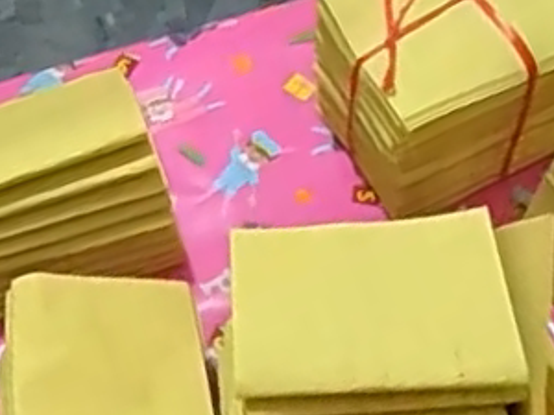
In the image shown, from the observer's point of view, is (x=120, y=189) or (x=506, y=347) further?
(x=120, y=189)

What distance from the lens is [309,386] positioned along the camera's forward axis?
0.579 metres

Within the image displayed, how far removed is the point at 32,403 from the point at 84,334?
0.052m

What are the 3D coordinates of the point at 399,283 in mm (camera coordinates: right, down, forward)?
(69, 43, 608)

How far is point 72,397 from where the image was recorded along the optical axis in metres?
0.580

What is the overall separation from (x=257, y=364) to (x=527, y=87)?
0.247 meters

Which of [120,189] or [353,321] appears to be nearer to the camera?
[353,321]

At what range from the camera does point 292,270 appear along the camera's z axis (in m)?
0.619

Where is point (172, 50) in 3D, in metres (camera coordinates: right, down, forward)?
(-0.082, -0.124, 0.825)

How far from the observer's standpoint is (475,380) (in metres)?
0.580

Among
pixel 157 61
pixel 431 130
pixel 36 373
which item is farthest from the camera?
pixel 157 61

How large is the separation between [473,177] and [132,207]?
0.794ft

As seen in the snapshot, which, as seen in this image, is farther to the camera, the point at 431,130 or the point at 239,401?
the point at 431,130

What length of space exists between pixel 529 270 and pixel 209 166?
0.259 metres

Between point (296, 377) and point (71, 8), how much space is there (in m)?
1.353

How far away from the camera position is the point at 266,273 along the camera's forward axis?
61.7 centimetres

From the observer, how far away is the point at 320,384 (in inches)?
22.78

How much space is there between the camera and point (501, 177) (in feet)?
2.527

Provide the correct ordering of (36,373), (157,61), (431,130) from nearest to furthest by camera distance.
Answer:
(36,373) < (431,130) < (157,61)

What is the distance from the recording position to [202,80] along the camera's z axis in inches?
32.26

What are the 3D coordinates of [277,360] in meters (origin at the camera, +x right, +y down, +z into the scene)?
(0.000, 0.085, 0.586)

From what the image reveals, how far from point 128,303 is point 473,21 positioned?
0.282 meters

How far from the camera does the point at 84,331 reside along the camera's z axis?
0.602 m
